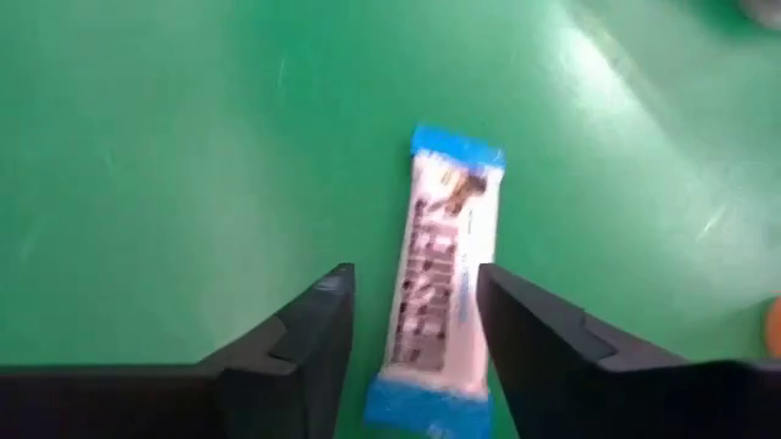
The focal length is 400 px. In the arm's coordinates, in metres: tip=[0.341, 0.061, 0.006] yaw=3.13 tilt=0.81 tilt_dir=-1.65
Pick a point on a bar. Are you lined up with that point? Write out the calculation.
Bar: pixel (441, 274)
Where the gripper would land if lowered vertically: (422, 295)
Gap right in the picture ≈ 0.006 m
Gap up in the picture ≈ 0.006 m
Picture right, in the arm's axes = (cos(yaw), sin(yaw)) = (cos(3.13), sin(3.13)) = (-1.000, 0.012)
Picture up, in the arm's axes = (-sin(yaw), cos(yaw)) = (-0.012, -1.000)
Move = gap right · picture right + gap up · picture up = 0.006 · (-1.000, 0.012) + 0.006 · (-0.012, -1.000) = (-0.006, -0.006) m
New position = tip + move = (0.341, 0.061) + (-0.006, -0.006) = (0.335, 0.055) m
Distance to move = √((-0.006)² + (-0.006)²) = 0.008 m
Lined up (within 0.02 m)? 0.008 < 0.02, so yes
